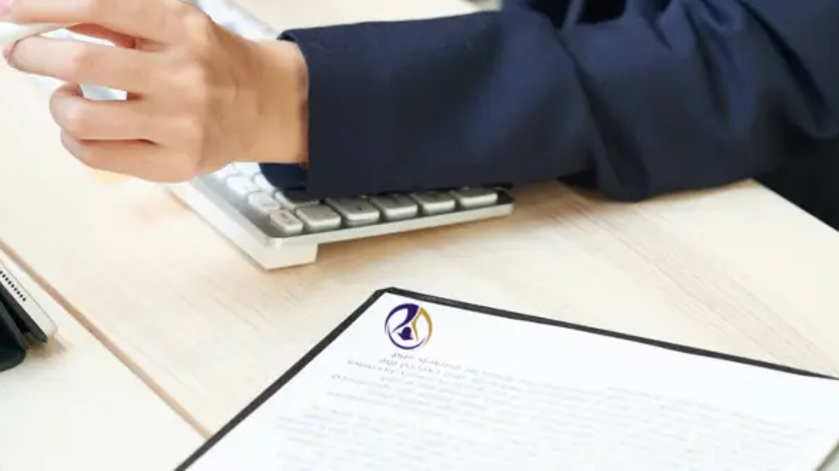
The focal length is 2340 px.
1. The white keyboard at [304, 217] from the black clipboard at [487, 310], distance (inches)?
About 3.3 in
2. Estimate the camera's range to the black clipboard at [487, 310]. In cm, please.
About 84.8 cm
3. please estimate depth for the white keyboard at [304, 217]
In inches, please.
About 34.9 in
